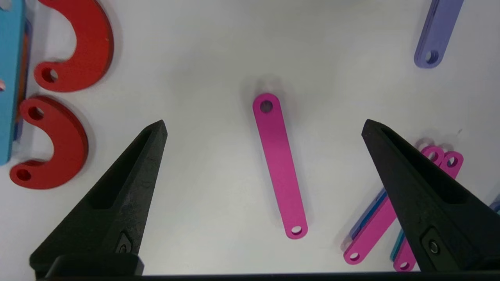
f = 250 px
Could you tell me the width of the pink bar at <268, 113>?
0.8 inches
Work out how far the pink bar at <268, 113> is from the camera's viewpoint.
7.2 inches
